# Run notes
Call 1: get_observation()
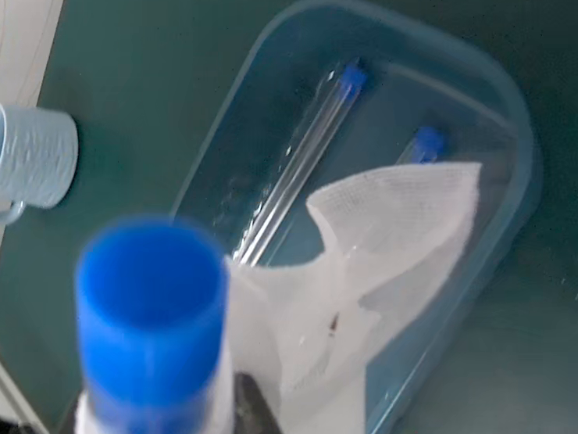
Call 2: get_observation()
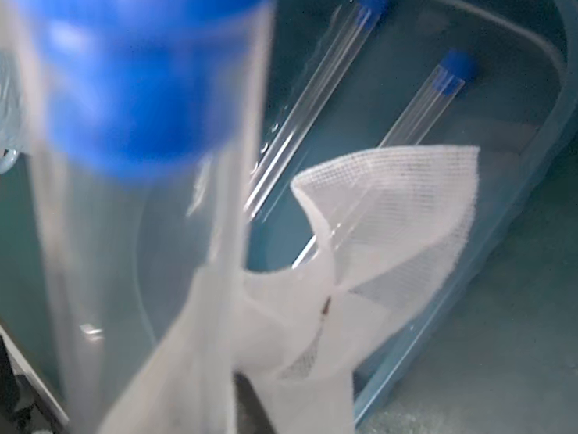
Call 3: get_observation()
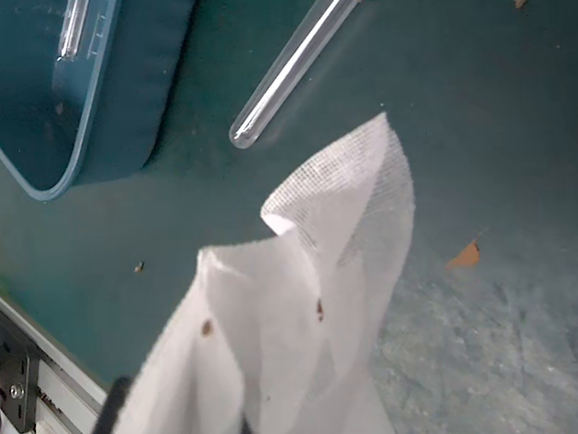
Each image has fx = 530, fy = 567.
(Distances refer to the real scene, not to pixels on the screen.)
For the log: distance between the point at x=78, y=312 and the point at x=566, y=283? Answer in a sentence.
The Euclidean distance from the point at x=78, y=312 to the point at x=566, y=283 measures 303 mm.
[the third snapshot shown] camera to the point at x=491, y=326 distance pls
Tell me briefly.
The point at x=491, y=326 sits 214 mm from the camera.
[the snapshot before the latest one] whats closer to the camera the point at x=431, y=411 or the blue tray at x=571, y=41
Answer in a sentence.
Between the point at x=431, y=411 and the blue tray at x=571, y=41, the one more in the foreground is the blue tray at x=571, y=41.
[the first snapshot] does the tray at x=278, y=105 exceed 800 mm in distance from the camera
No
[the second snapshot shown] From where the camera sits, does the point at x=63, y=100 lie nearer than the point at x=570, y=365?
Yes
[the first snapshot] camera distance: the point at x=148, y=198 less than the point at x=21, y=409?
Yes
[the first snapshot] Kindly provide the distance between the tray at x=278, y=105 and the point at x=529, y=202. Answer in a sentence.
Taking depth into account, the tray at x=278, y=105 and the point at x=529, y=202 are 144 mm apart.
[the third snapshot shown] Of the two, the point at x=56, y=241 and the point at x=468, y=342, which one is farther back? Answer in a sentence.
From the camera's viewpoint, the farther of the point at x=56, y=241 and the point at x=468, y=342 is the point at x=56, y=241.
